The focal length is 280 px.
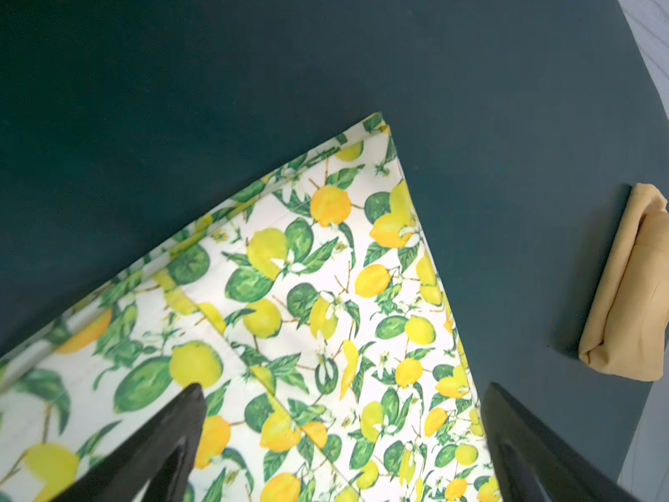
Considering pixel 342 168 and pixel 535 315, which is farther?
pixel 535 315

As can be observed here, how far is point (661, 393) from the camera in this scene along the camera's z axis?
19.35 inches

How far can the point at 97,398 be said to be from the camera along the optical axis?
0.439 feet

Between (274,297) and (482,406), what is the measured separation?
110mm

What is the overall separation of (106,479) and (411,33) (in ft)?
0.738

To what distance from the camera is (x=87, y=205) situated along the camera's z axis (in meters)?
0.123

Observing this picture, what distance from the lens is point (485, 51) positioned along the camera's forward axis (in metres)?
0.198

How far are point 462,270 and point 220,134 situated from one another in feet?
0.637

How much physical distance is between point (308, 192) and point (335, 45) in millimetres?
76

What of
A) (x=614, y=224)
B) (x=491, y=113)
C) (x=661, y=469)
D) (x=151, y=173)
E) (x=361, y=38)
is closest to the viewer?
(x=151, y=173)

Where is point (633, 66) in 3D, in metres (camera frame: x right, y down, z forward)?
(0.316, -0.182, 0.284)

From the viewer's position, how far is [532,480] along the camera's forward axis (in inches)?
3.08

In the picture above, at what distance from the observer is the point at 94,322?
0.129 metres

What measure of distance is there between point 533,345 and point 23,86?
1.321 ft

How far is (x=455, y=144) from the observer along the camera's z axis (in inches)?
7.90

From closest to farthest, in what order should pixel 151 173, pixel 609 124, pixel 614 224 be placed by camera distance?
pixel 151 173
pixel 609 124
pixel 614 224

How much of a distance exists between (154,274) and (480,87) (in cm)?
23.7

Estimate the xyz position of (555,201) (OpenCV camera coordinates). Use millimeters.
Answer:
(214, -45, 265)

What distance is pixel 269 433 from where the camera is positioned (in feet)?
0.555

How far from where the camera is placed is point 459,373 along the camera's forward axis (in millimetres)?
238

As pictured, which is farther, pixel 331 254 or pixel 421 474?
pixel 421 474

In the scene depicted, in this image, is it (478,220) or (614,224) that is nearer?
(478,220)

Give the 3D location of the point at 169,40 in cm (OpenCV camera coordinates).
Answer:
(-7.2, -8.6, 12.4)
